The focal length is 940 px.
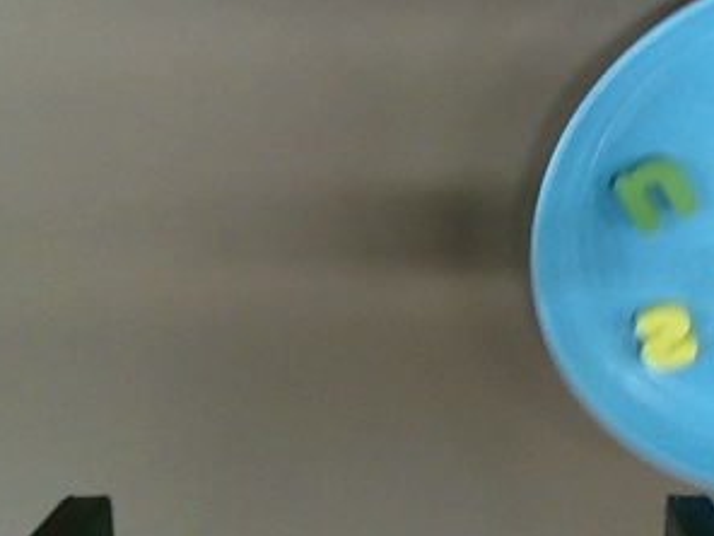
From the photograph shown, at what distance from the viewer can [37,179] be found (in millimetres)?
359

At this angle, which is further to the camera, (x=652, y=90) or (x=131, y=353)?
(x=131, y=353)

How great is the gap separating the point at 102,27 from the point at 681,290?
0.225 meters

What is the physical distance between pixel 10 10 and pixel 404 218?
0.511 feet

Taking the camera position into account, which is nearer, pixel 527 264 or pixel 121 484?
pixel 527 264

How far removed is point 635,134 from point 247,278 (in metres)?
0.154

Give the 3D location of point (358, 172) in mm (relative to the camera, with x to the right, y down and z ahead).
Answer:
(1, -35, 337)

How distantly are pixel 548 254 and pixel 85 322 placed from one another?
186mm

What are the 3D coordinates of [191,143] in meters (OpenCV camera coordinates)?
(-0.059, -0.045, 0.342)

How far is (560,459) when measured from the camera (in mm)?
377

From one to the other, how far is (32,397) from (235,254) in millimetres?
113

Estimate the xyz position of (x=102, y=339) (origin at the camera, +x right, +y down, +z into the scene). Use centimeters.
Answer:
(-10.0, 2.7, 38.6)

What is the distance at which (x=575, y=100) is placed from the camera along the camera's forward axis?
0.312 m

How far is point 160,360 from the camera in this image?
0.386 m

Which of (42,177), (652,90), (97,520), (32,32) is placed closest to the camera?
(97,520)

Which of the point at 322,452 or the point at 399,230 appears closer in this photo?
the point at 399,230

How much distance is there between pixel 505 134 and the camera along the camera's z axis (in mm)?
321

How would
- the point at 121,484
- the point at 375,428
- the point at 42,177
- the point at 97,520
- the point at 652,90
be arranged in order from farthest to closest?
the point at 121,484, the point at 375,428, the point at 42,177, the point at 652,90, the point at 97,520

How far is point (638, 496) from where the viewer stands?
37.9cm

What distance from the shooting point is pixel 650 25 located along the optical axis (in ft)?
0.973

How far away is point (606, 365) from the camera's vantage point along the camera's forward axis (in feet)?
1.102

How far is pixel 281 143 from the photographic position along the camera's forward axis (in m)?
0.337

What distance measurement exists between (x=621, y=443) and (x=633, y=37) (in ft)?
0.531
